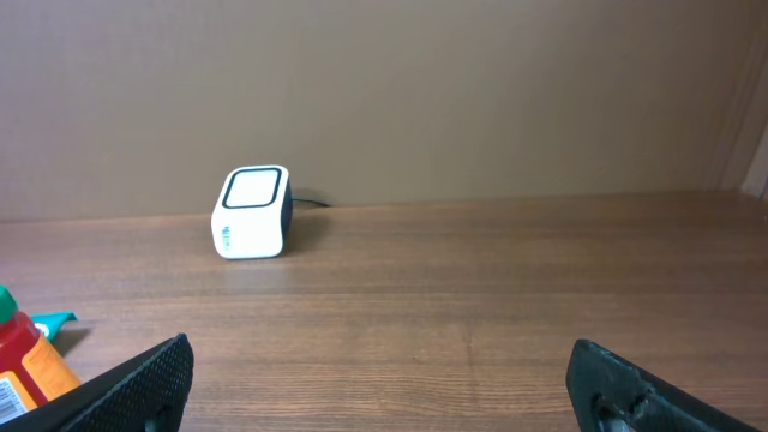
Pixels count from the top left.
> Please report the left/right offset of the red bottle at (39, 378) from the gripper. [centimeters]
left: 17.6
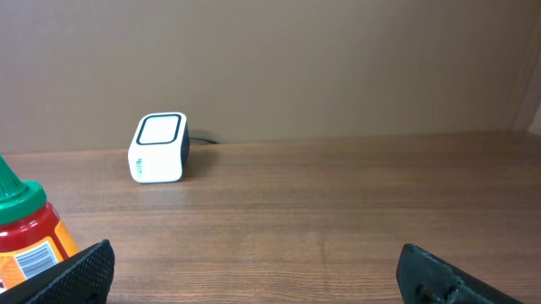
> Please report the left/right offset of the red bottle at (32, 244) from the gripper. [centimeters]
left: 16.0
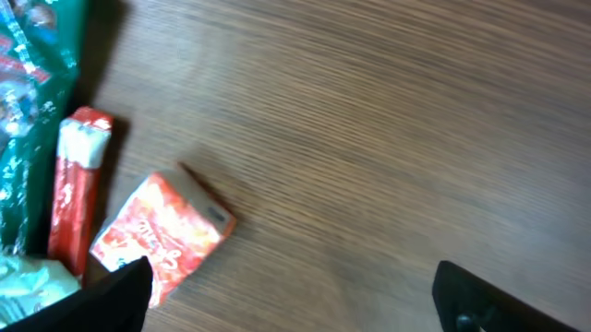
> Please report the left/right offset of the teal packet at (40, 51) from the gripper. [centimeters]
left: 13.9
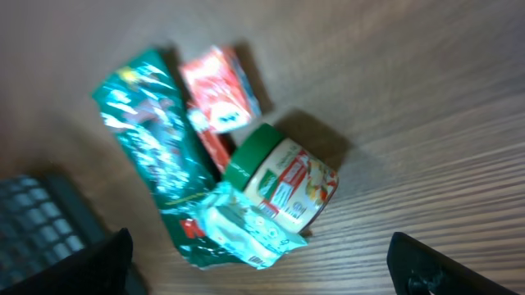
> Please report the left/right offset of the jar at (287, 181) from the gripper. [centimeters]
right: 2.1
